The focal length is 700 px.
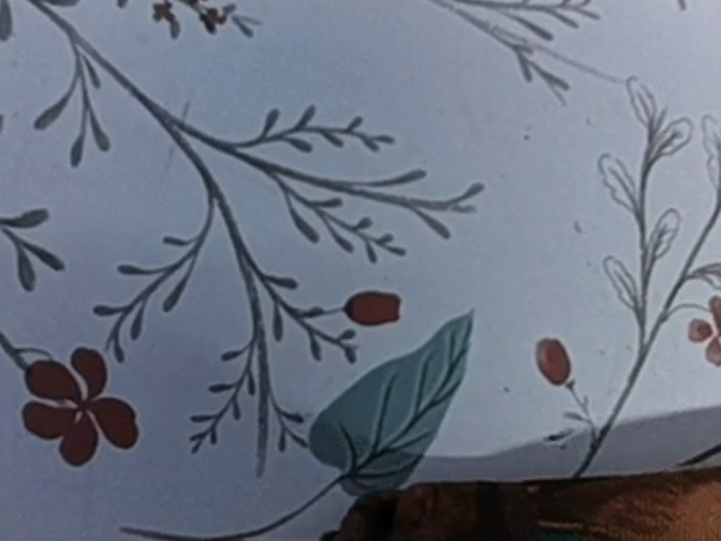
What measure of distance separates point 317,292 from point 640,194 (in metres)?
0.059

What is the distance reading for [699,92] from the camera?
0.389 feet

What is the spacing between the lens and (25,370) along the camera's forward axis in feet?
0.334

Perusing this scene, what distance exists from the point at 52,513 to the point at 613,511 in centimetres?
8.7

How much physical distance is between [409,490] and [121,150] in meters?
0.070

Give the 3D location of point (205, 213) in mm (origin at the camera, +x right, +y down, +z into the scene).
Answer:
(-24, -9, 107)

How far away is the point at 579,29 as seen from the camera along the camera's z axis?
0.384 ft

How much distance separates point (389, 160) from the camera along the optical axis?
11.1 cm

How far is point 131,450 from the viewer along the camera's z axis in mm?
102

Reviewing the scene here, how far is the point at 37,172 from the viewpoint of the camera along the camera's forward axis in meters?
0.105

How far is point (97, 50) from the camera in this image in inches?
4.24

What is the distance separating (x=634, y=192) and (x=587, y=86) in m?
0.021

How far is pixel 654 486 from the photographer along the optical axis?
98 mm

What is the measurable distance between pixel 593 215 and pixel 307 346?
0.053 m

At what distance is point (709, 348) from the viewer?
11.4 centimetres

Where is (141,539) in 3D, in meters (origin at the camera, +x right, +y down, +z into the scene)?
(-0.034, 0.043, 0.101)

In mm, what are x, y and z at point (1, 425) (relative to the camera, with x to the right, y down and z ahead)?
(-57, 26, 100)

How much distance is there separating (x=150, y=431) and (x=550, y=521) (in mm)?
62
